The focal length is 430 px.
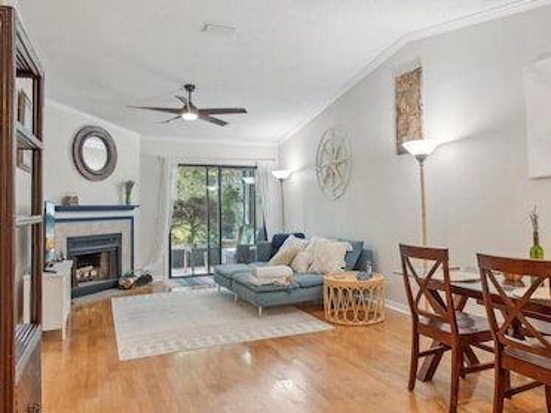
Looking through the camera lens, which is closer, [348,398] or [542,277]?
[542,277]

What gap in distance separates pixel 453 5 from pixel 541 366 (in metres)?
2.98

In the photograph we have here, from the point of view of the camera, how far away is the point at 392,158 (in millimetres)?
4968

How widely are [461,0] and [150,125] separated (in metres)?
5.27

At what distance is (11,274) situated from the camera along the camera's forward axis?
150cm

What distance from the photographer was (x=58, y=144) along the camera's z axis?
6.21 m

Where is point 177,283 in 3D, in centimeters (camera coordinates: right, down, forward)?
(-163, 130, 733)

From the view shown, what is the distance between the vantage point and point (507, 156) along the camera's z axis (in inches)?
139

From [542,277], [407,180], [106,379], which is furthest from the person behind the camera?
[407,180]

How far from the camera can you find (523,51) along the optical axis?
3379 mm

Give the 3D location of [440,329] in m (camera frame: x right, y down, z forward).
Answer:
(1.06, 0.78, 2.64)

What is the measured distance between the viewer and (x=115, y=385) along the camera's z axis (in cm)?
304

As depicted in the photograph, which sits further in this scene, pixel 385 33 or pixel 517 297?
pixel 385 33

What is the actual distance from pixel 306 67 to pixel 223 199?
12.6 ft

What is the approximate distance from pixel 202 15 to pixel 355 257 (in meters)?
3.15

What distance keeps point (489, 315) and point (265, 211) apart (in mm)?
6428

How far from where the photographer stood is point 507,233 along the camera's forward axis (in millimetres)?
3506

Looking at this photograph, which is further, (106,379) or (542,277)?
(106,379)

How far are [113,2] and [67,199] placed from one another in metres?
3.40

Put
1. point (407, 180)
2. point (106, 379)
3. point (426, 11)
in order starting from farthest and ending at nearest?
point (407, 180)
point (426, 11)
point (106, 379)

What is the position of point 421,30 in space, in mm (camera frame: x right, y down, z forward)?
(1504, -1803, 4351)

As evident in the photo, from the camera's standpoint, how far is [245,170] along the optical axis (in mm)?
8590

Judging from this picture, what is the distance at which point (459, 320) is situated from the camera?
2767mm
